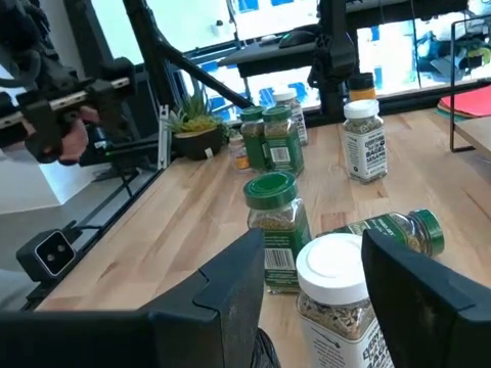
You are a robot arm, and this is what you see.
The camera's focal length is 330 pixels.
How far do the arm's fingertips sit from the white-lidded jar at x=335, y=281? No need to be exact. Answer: 6 cm
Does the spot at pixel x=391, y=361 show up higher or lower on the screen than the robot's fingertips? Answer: lower
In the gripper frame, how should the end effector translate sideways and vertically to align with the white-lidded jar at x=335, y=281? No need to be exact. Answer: 1 cm right, 5 cm down
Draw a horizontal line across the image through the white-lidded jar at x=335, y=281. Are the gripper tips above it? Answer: yes
